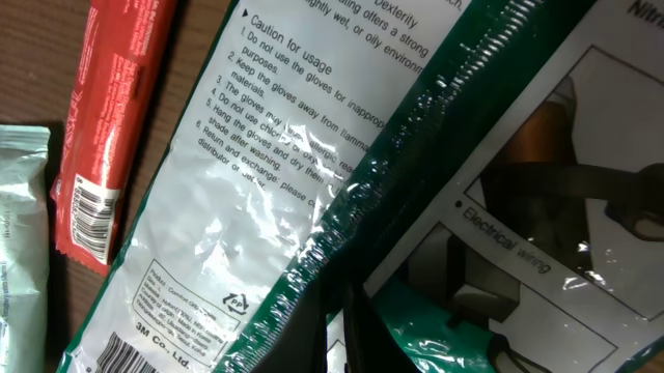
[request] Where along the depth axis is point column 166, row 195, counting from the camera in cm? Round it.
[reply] It's about 10cm away.
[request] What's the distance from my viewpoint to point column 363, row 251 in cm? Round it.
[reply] Maybe 9cm.
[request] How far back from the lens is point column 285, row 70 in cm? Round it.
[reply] Maybe 8cm.
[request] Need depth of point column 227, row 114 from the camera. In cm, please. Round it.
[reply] It's roughly 9cm from the lens.
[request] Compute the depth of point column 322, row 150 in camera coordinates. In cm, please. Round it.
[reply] About 9cm from the camera.
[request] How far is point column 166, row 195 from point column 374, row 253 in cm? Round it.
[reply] Best guess: 7cm.
